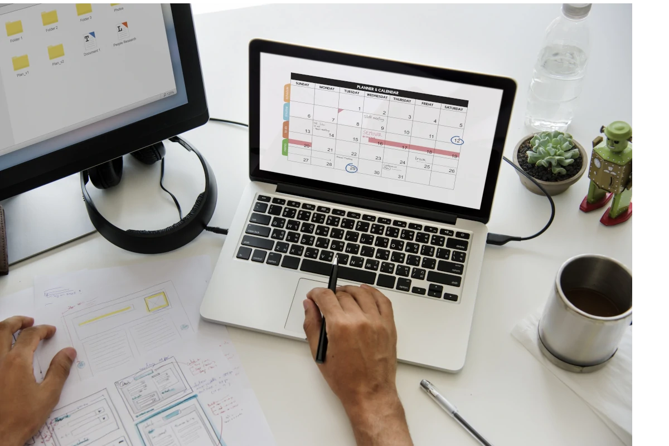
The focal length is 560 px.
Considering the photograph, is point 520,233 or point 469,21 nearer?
point 520,233

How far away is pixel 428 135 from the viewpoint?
2.69 ft

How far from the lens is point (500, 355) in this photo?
78cm

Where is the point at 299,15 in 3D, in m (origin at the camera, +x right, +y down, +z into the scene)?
(-0.08, -0.46, 1.25)

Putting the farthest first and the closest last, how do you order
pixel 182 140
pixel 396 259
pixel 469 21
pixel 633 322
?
1. pixel 469 21
2. pixel 182 140
3. pixel 396 259
4. pixel 633 322

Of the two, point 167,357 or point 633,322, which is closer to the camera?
point 633,322

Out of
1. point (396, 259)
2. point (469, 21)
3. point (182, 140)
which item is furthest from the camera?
point (469, 21)

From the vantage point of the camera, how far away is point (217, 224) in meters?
0.92

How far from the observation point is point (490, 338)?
31.4 inches

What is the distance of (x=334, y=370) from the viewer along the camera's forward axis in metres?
0.72

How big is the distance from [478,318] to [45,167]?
0.64 metres

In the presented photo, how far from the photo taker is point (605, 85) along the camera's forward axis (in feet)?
3.59

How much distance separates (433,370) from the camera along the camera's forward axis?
30.0 inches

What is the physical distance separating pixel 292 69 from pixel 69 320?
48 cm

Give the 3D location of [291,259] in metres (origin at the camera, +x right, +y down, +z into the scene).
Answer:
(-0.06, 0.05, 0.84)

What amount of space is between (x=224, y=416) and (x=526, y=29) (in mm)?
986

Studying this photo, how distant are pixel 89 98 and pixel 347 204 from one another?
397 millimetres

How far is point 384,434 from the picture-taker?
67 centimetres

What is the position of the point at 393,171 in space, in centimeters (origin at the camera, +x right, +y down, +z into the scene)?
(9, -8, 85)

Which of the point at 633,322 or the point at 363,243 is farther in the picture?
the point at 363,243

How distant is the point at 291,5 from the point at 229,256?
692 millimetres

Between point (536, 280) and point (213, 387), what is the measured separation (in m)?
0.50

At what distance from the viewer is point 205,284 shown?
842 millimetres
